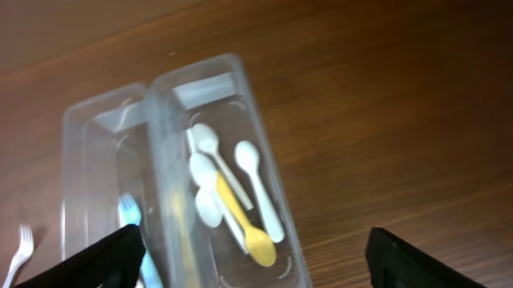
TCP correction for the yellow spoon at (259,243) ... 0.6 cm right / 19.6 cm down
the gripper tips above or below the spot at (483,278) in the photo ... Above
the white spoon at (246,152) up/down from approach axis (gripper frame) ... 10.6 cm down
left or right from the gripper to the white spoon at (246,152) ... Left
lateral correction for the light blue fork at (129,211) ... Left
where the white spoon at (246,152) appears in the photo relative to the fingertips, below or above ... Above
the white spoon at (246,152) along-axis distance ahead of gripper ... 28.3 cm
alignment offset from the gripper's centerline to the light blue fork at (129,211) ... 19.3 cm left / 18.9 cm down
